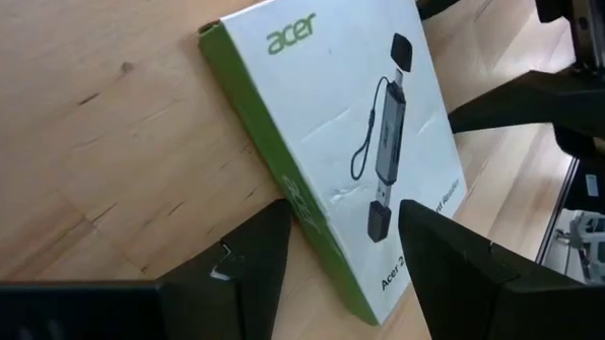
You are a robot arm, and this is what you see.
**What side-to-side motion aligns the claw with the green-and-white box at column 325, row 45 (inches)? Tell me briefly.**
0.3in left to line up with the green-and-white box.

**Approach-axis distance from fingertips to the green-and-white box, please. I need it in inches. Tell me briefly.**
Close to 0.5in.

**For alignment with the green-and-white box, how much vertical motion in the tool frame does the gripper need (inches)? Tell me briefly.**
It's 2.1in up.

